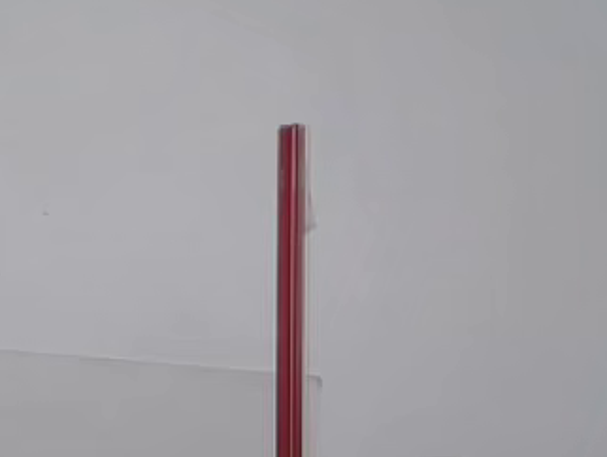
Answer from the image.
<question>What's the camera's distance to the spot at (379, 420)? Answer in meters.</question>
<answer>~0.366 meters</answer>
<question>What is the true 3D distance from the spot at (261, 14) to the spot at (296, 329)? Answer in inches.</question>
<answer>~5.1 inches</answer>
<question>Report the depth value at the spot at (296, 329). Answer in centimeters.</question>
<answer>~36.7 centimeters</answer>
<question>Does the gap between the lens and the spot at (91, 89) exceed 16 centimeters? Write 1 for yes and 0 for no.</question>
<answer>1</answer>
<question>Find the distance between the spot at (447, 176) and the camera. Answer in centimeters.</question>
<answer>~38.5 centimeters</answer>
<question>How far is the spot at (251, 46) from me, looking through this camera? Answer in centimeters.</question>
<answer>~38.3 centimeters</answer>
